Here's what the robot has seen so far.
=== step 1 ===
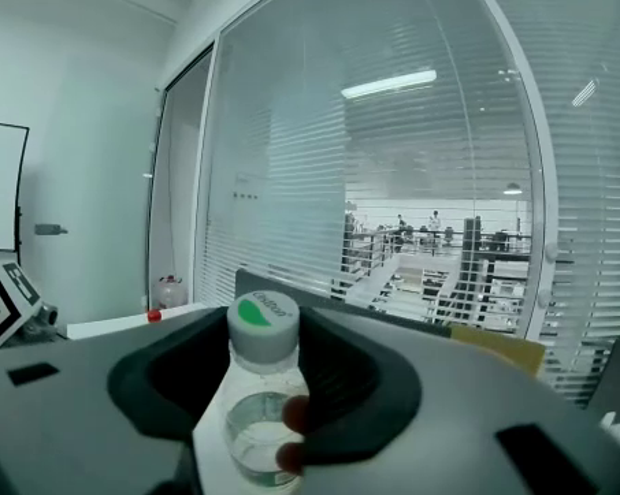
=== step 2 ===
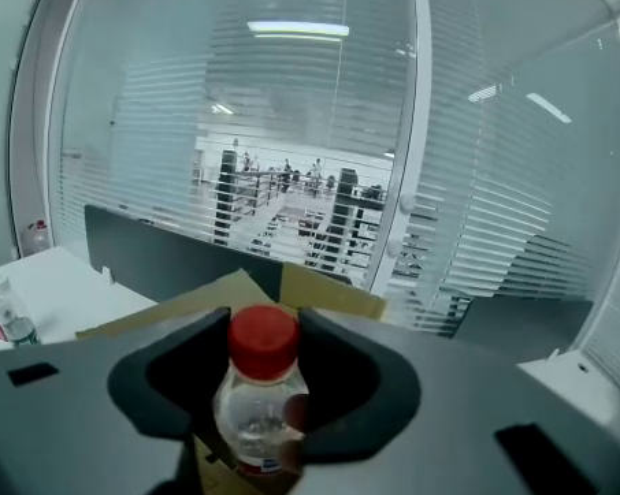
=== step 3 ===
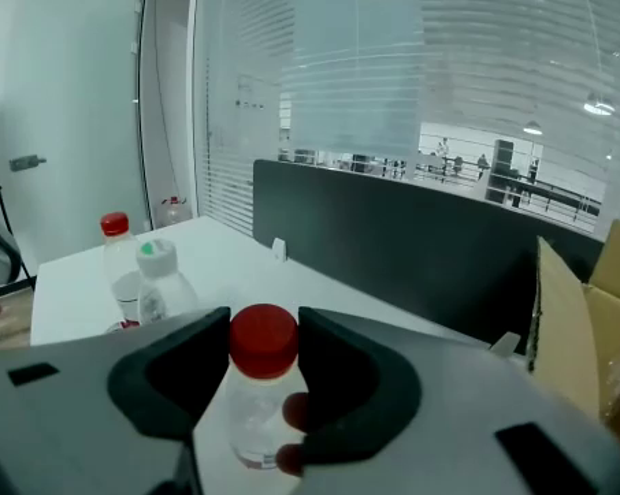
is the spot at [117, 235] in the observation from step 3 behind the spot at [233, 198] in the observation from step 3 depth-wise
Nope.
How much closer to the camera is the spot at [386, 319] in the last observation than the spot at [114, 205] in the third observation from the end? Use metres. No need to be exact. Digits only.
0.71
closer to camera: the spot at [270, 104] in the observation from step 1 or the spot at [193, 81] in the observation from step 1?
spot at [270, 104] in the observation from step 1
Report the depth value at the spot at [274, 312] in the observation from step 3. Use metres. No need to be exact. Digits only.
0.11
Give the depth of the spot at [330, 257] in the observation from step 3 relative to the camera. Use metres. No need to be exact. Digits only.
0.48
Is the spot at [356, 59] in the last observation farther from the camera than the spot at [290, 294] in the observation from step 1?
Nope.
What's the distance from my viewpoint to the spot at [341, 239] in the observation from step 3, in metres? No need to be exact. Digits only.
0.45
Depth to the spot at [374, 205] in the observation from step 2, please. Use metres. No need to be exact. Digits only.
0.45
